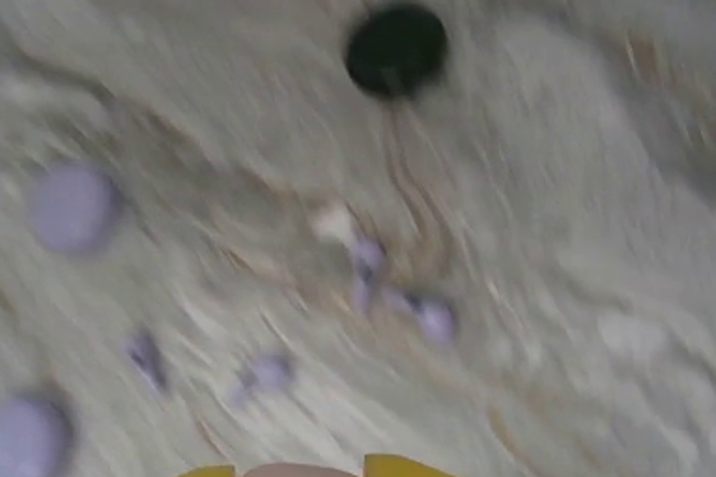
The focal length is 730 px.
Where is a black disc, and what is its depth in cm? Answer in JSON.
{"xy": [395, 53], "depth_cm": 33.4}
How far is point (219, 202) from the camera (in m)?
0.369
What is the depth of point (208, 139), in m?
0.382
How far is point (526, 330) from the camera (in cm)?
29.7
